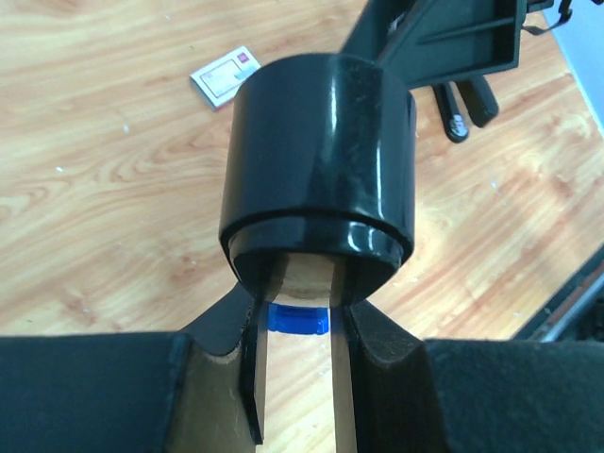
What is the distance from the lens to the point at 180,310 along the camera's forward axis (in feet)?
1.06

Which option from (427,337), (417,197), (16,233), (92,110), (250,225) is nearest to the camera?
(250,225)

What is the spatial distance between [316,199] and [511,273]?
502 mm

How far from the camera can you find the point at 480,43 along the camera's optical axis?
0.657ft

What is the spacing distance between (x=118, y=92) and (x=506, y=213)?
19.09 inches

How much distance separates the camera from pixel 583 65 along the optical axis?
669 millimetres

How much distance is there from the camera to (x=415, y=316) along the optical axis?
16.40 inches

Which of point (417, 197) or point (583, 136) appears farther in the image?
point (583, 136)

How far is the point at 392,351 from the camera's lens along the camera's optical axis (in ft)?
0.23

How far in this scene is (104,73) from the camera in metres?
0.33

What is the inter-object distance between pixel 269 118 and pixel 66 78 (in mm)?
339

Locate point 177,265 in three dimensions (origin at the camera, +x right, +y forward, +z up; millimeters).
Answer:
(-116, 329, -32)

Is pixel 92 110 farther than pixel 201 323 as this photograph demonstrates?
Yes

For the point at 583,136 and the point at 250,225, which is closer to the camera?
the point at 250,225

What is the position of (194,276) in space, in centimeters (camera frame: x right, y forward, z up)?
(-10.2, 33.3, -4.2)

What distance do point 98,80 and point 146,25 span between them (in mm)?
76

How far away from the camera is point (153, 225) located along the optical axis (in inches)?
12.86

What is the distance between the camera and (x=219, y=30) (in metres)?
0.38

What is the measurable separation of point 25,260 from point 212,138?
0.616 ft

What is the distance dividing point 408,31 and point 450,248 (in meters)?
0.32

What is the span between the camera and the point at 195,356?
3.7 cm

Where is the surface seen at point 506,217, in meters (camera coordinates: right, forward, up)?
(0.270, 0.499, 0.017)

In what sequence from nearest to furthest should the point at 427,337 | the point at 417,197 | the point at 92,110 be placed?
the point at 92,110, the point at 427,337, the point at 417,197
